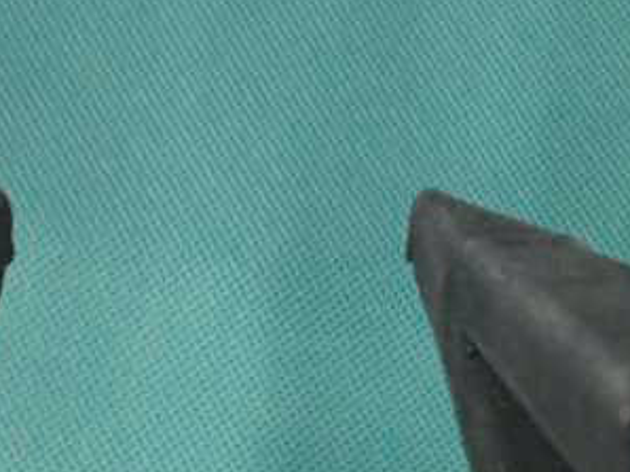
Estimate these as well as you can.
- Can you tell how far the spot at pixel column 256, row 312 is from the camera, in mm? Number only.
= 229
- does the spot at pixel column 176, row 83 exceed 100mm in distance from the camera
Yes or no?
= Yes
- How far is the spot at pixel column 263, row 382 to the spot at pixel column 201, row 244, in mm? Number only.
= 25
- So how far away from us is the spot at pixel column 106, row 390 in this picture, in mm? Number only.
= 223
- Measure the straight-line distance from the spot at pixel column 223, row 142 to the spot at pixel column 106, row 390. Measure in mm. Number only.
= 46
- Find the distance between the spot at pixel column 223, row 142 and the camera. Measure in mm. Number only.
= 234
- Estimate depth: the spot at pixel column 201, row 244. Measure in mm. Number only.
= 230
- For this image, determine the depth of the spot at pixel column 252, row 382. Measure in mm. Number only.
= 227
